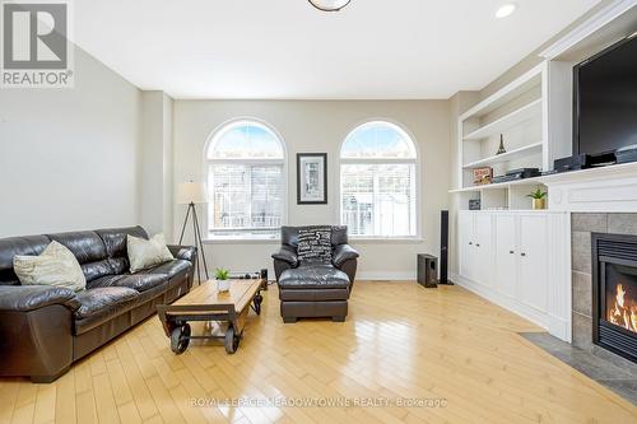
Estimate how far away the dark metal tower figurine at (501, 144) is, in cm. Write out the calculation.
Edge pixels: (502, 133), (498, 154)
Real size ≈ 28.3 cm
Size in pixels = √((502 − 498)² + (154 − 133)²) = 21 px
Focal length ≈ 270 px
Depth = focal length × real size ÷ size in pixels = 270 × 28.3 ÷ 21 = 363.9 cm
